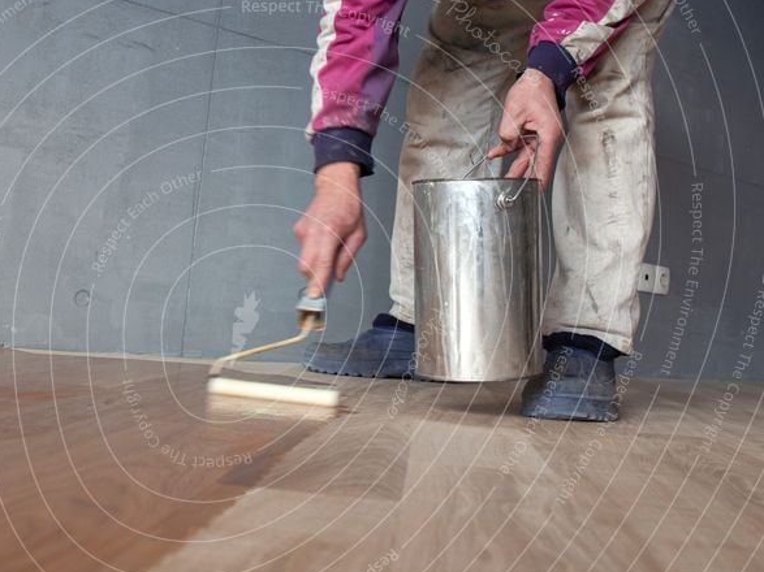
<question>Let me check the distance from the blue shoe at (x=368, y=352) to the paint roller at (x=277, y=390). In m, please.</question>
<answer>Roughly 0.406 metres</answer>
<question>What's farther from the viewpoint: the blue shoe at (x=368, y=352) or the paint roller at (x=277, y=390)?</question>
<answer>The blue shoe</answer>
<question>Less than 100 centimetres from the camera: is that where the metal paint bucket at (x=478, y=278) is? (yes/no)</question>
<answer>No</answer>
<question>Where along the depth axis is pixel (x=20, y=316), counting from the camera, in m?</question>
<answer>Roughly 2.583 metres</answer>
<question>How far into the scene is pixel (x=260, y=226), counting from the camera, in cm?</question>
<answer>Roughly 274.6 centimetres</answer>
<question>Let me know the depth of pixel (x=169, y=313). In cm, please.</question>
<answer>Roughly 267.2 centimetres</answer>
